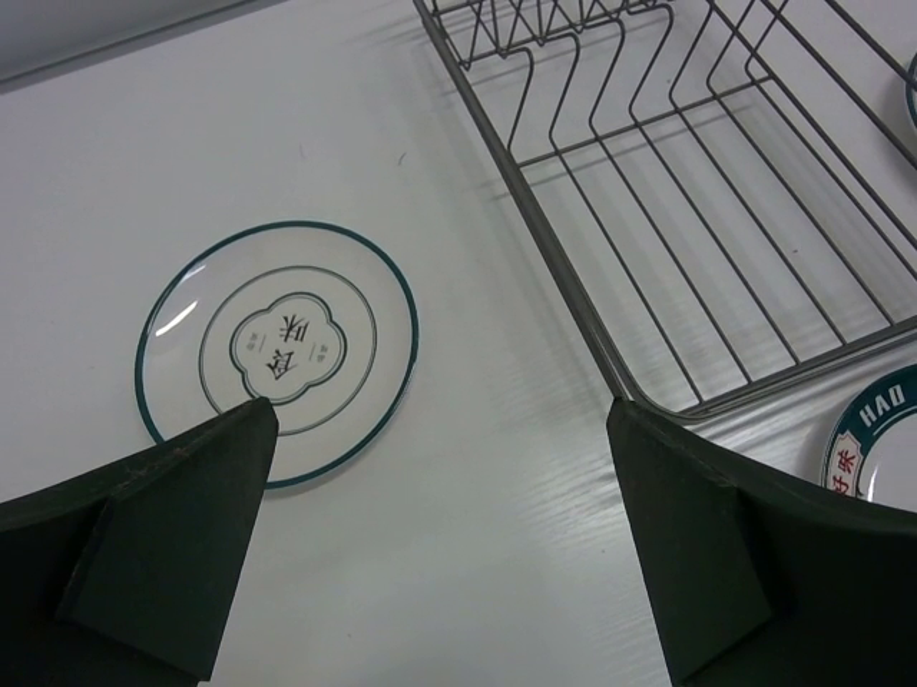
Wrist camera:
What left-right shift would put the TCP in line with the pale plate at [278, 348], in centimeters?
11.2 centimeters to the left

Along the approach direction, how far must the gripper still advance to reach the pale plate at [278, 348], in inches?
About 5.9 inches

